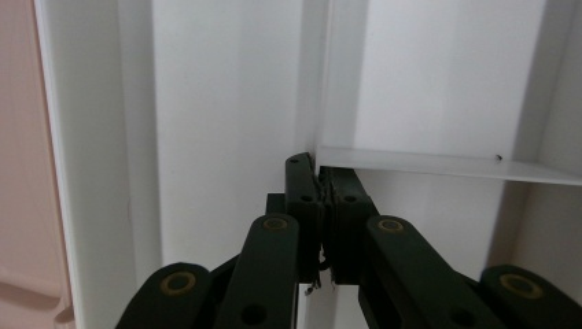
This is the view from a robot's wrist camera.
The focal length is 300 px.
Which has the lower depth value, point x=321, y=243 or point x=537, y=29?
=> point x=321, y=243
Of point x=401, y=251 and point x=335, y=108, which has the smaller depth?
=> point x=401, y=251
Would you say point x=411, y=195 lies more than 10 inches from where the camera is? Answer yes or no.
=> no
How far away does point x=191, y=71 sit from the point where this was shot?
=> 6.5 inches
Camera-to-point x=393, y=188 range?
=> 6.6 inches
